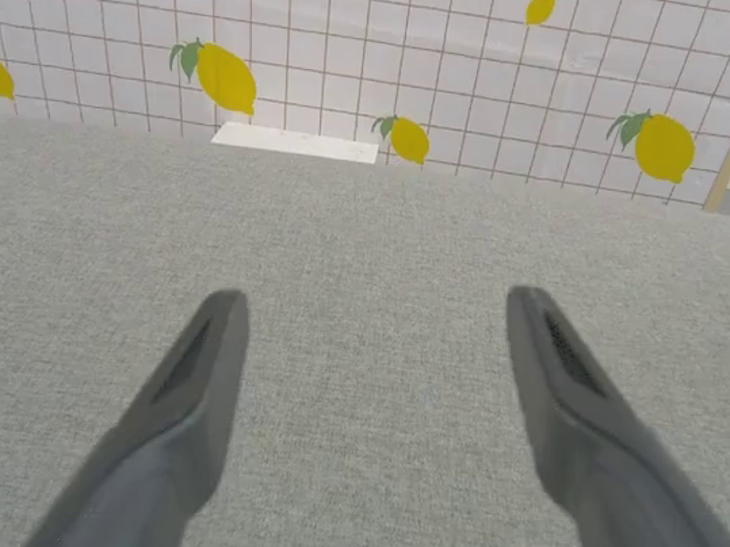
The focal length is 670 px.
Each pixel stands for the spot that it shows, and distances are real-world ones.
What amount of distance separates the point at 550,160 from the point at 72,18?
66.5cm

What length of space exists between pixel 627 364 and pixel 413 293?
0.09 meters

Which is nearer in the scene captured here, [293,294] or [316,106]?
[293,294]

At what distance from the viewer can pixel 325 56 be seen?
0.85m

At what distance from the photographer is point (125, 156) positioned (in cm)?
37.0

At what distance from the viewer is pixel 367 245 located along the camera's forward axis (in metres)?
0.31

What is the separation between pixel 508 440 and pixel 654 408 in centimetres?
6.1

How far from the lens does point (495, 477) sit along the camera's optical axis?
210 mm

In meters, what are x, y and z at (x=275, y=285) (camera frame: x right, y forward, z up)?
(-0.038, 0.278, -0.005)

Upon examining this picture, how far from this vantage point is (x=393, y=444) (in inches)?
8.52

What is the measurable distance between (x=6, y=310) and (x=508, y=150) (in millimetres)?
753

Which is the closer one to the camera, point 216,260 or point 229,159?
point 216,260

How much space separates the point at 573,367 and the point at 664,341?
20.9 cm

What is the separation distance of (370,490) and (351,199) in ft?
0.61

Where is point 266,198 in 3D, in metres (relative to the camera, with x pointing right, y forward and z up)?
(-0.052, 0.342, 0.039)

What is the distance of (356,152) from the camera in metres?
0.90

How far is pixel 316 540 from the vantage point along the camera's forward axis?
0.19 meters

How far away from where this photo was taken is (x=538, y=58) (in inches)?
32.44

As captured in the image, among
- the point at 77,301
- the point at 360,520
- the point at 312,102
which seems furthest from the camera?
the point at 312,102

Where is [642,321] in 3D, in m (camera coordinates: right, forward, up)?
(0.119, 0.285, -0.020)

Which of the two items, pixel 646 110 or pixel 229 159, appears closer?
pixel 229 159

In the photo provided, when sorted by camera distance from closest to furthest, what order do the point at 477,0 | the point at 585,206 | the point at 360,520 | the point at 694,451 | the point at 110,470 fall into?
the point at 110,470
the point at 360,520
the point at 694,451
the point at 585,206
the point at 477,0

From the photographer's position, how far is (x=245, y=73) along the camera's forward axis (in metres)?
0.88
